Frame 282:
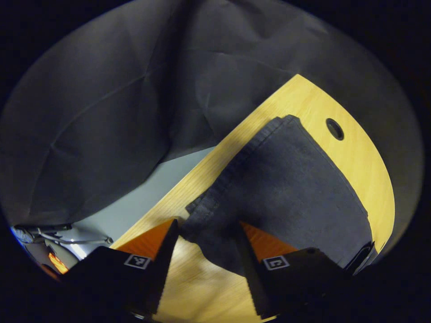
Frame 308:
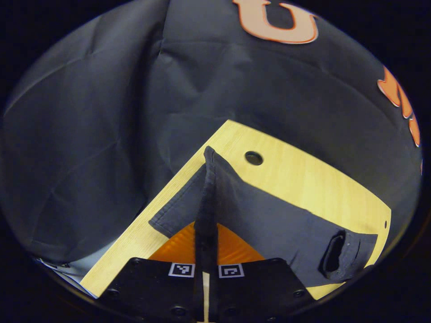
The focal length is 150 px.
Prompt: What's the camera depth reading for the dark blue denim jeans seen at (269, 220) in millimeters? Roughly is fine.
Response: approximately 189 mm

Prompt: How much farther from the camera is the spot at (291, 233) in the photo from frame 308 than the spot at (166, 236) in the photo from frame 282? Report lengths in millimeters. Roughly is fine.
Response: 88 mm

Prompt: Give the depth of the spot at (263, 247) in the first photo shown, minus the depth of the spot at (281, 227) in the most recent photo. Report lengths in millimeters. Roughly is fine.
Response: -108 mm

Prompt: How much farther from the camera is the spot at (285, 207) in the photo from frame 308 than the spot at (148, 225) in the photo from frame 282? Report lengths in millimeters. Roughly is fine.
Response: 67 mm

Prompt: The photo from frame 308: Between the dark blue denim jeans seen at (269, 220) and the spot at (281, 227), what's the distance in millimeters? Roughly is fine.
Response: approximately 26 mm

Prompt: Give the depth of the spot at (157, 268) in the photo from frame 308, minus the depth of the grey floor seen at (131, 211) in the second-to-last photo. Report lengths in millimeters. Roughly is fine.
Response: -843 mm

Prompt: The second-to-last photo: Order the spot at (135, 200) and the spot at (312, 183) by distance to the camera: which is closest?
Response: the spot at (312, 183)

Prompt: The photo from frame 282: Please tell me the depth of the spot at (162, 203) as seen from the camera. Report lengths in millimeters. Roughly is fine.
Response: approximately 151 mm

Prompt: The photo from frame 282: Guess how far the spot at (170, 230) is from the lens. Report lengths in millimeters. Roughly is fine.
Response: approximately 104 mm

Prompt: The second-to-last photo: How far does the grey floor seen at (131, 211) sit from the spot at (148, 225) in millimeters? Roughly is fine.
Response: approximately 998 mm

